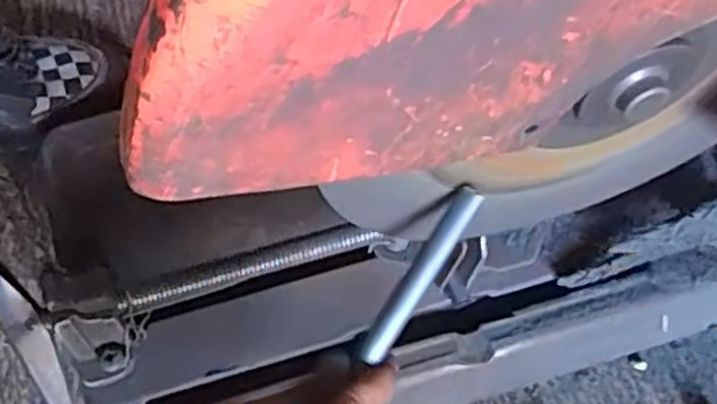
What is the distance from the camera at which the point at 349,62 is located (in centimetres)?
21.4

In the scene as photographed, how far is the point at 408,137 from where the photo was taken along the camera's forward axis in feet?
0.817

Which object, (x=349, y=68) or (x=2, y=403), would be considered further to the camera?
(x=2, y=403)

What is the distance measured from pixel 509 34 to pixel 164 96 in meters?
0.095

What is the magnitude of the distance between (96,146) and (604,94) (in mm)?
355

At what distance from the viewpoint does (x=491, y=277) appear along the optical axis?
514 millimetres

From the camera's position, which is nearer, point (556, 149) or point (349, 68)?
point (349, 68)

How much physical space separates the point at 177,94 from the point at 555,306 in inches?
13.96

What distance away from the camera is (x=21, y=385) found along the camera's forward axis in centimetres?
52.5

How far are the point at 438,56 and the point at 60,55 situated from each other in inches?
18.33

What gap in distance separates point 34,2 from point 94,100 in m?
0.167

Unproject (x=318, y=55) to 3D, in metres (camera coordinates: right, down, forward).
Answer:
(-0.011, -0.038, 0.208)

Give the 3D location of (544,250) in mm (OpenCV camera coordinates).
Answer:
(117, 32, 525)

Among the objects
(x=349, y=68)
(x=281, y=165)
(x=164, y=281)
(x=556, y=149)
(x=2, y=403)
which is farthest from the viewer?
(x=2, y=403)

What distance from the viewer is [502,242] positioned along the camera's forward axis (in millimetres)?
519

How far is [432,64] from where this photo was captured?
0.224 meters

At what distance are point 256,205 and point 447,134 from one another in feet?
0.928

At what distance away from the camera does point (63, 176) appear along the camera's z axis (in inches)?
20.51

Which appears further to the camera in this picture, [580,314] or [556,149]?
[580,314]

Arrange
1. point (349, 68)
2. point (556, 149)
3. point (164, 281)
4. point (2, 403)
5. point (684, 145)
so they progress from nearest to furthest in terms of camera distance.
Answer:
1. point (349, 68)
2. point (556, 149)
3. point (684, 145)
4. point (164, 281)
5. point (2, 403)

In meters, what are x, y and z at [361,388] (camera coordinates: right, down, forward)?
(0.001, 0.076, 0.322)

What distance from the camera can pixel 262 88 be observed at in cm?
21.2

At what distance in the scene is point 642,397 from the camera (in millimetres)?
554
